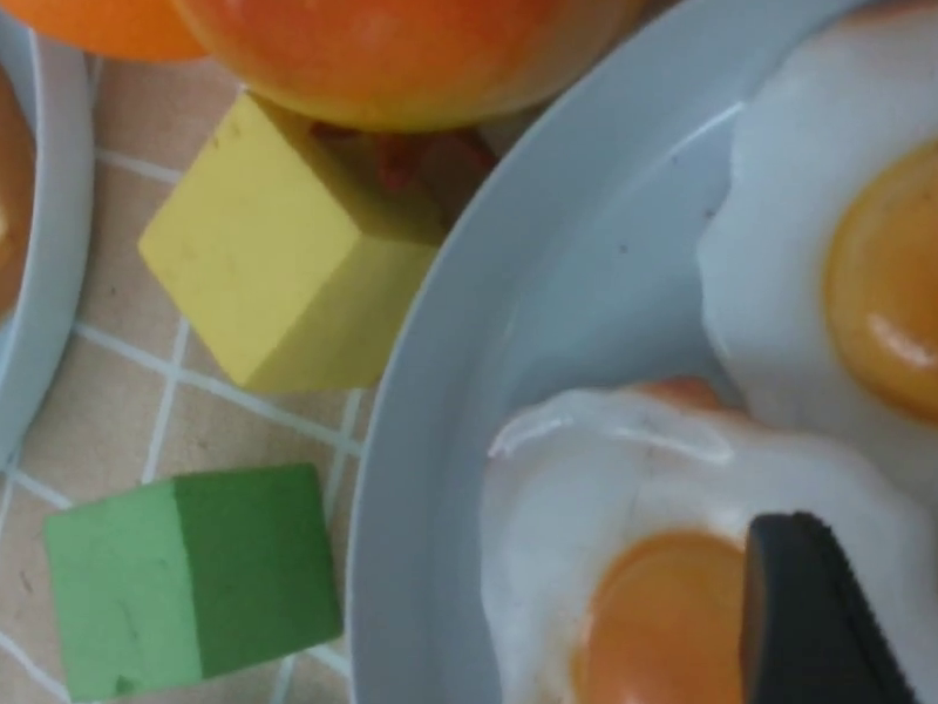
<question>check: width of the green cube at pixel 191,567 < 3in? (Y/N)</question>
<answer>Y</answer>
